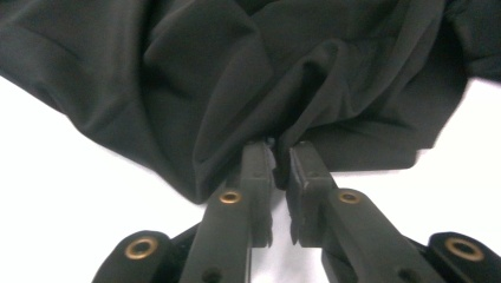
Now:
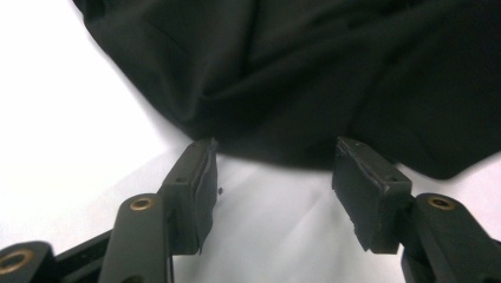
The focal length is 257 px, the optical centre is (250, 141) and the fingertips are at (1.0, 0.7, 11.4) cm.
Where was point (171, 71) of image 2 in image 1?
[63, 82]
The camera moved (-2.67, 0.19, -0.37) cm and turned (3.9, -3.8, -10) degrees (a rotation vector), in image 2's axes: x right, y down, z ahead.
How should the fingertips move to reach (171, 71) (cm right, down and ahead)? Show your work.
Same point in image 1: (63, 82)
Lens distortion: small
Corrected for the turn = (63, 82) rotated by (-3.9, 3.8, 10) degrees = (101, 74)
Parallax in x = 101 − 171 = -70 px
Pixels from centre = 101 − 250 = -149 px
Depth = (focal length × move right − pixels from centre × move ahead) ÷ parallax = (257 × (-2.67) − (-149) × (-0.37)) ÷ (-70) = (-686.19 − 55.13) ÷ (-70) = -741.32 ÷ (-70) = 10.6 cm
Right of the camera = (x − centre x) × depth ÷ focal length = (171 − 250) × 10.6 ÷ 257 = -3.3 cm
Down from the camera = (y − centre y) × depth ÷ focal length = (71 − 141) × 10.6 ÷ 257 = -2.9 cm
From the fingertips = (right, down, depth) − fingertips = (-3.3, -2.9, 10.6) − (1.0, 0.7, 11.4) = (-4.3, -3.6, -0.8) cm
Would closing now pinch that exact spot? no
